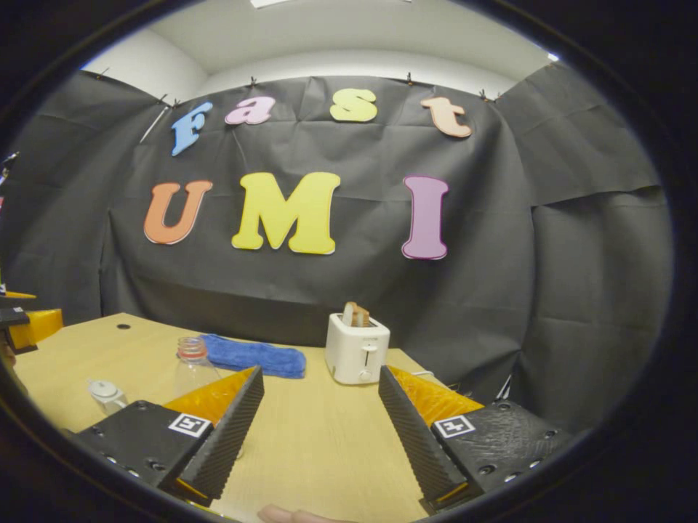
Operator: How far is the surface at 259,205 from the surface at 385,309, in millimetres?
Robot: About 580 mm.
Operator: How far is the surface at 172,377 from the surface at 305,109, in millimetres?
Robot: About 1160 mm.
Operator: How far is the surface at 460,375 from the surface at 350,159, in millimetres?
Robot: About 937 mm.
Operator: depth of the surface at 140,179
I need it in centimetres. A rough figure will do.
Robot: I'd estimate 76 cm.
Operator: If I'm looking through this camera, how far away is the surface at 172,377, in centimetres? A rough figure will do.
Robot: Maybe 35 cm.
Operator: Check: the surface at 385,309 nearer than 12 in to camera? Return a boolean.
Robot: false
